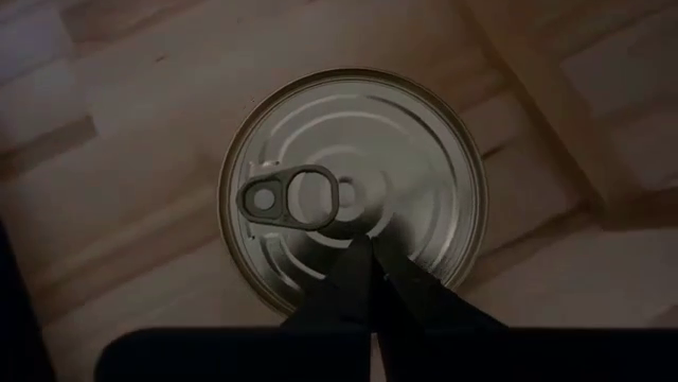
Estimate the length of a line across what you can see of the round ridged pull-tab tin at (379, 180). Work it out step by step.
Physical size ~ 9.5 cm
Edges: (218, 206), (481, 164)
Size in pixels = sqrt((481 - 218)**2 + (206 - 164)**2) = 266 px
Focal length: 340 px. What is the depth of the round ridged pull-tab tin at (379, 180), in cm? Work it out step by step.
Distance from the camera = focal length * physical size / size in pixels = 340 * 9.5 / 266 = 12.1 cm
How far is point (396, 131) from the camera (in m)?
0.123
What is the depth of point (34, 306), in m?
0.137
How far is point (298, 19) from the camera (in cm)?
14.2
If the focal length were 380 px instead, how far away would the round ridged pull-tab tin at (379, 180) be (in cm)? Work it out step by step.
Distance from the camera = focal length * physical size / size in pixels = 380 * 9.5 / 266 = 13.6 cm
